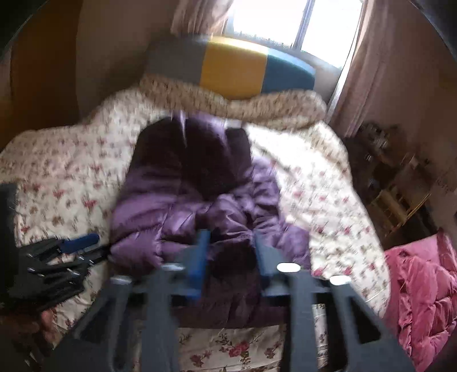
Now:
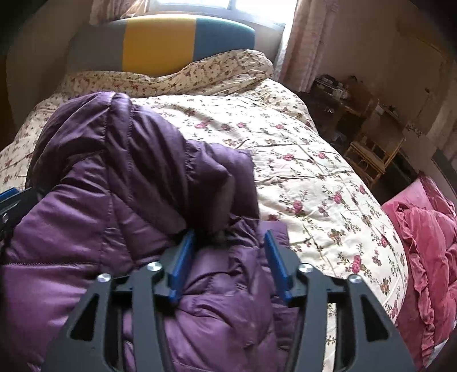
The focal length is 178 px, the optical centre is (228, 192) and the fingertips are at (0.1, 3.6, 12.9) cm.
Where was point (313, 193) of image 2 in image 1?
[331, 224]
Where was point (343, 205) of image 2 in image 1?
[350, 235]
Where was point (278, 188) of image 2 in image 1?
[310, 217]
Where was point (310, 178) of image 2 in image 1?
[332, 214]
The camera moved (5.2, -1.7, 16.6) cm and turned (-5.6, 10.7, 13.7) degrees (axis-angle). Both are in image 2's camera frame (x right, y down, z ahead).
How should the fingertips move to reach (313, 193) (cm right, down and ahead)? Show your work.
Match in image 1: (331, 224)
Lens distortion: too large to triangulate
Depth by eye ≈ 25.5 cm
Right of the camera ≈ 13.2 cm
Down from the camera ≈ 0.1 cm
Offset = (right, down, depth) − fingertips = (13.2, 0.1, 25.5) − (0.1, 3.6, 12.9) = (13.1, -3.5, 12.6) cm
Is that point where the fingertips would close? no
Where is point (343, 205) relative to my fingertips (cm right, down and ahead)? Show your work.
Match in image 1: (350, 235)
Lens distortion: too large to triangulate
Depth by eye ≈ 25.4 cm
Right of the camera ≈ 19.4 cm
Down from the camera ≈ 2.1 cm
Offset = (right, down, depth) − fingertips = (19.4, 2.1, 25.4) − (0.1, 3.6, 12.9) = (19.3, -1.5, 12.5) cm
Is that point where the fingertips would close? no
